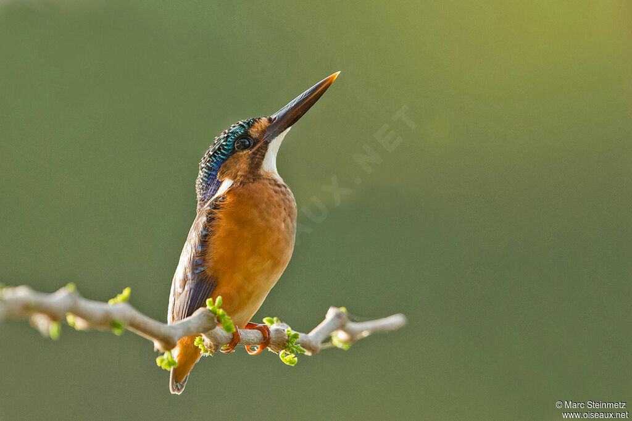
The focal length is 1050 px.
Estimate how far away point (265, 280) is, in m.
0.408
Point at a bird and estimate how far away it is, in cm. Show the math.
Position in the image: (238, 228)
Edges: (180, 392), (319, 81)
Apparent span = √((319 − 180)² + (392 − 81)²) = 341 px
True span ≈ 13.5 cm
Distance from the camera = focal length × true span / apparent span = 1050 × 13.5 / 341 = 41.6 cm
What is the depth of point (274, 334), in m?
0.399
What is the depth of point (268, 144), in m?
0.428
